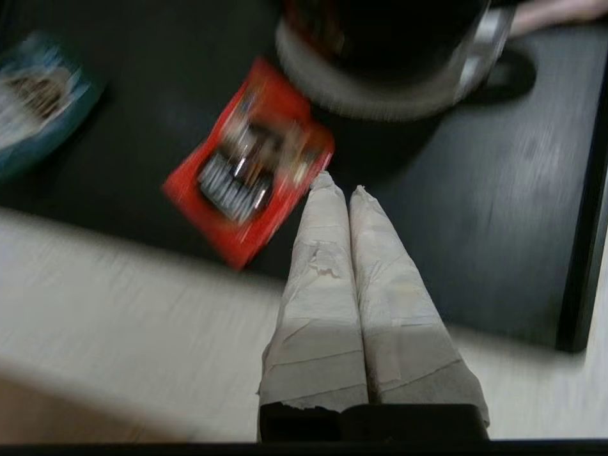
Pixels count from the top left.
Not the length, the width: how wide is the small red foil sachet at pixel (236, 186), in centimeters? About 7.9 centimeters
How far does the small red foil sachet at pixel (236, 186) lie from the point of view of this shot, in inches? About 7.7 inches
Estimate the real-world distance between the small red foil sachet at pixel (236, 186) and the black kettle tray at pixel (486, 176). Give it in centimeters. About 11.1 centimeters
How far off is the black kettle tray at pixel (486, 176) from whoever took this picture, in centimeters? About 17.1 centimeters
